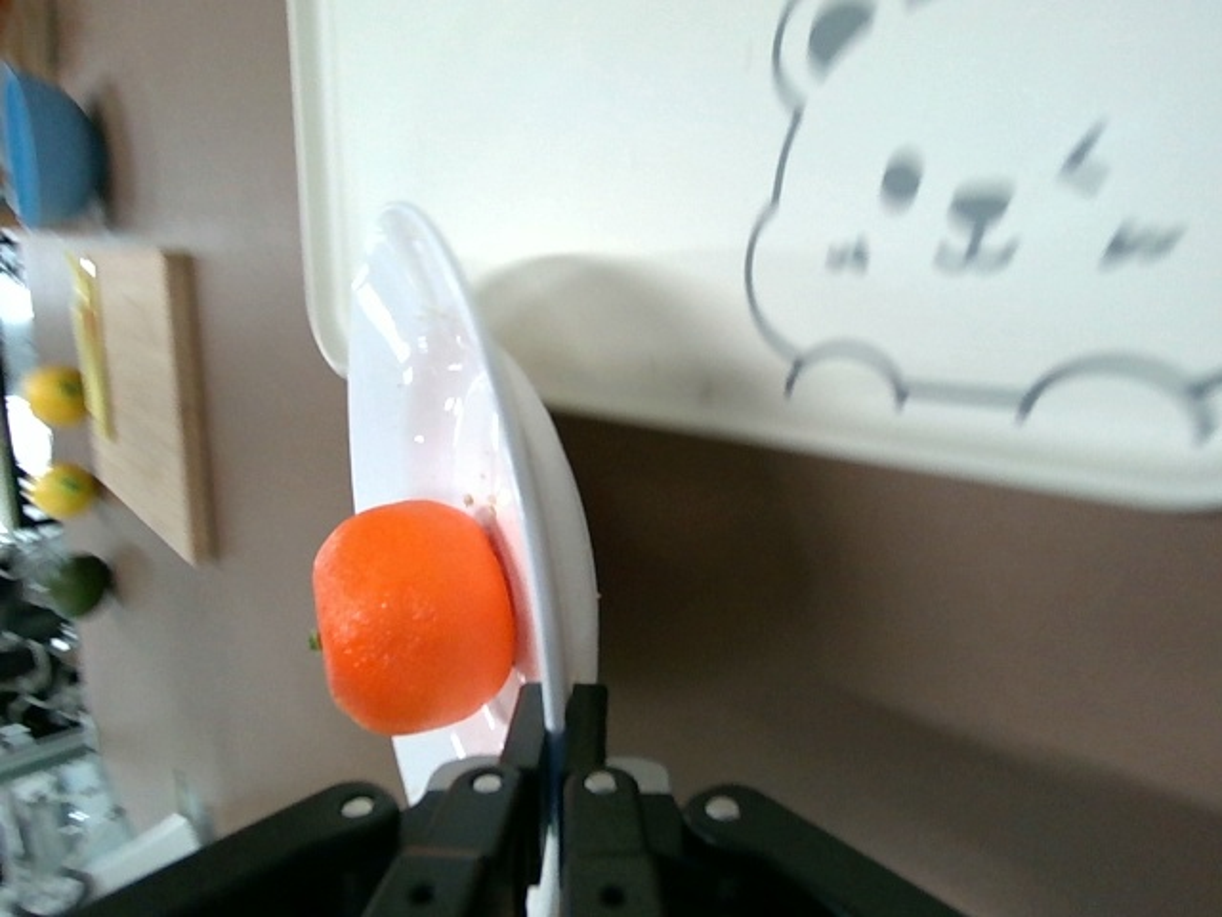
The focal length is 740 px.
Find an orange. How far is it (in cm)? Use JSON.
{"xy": [415, 616], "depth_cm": 19.2}
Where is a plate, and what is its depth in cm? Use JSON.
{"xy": [545, 518], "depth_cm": 15.9}
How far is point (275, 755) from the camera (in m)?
0.53
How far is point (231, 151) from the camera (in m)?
0.44
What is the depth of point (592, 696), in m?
0.15
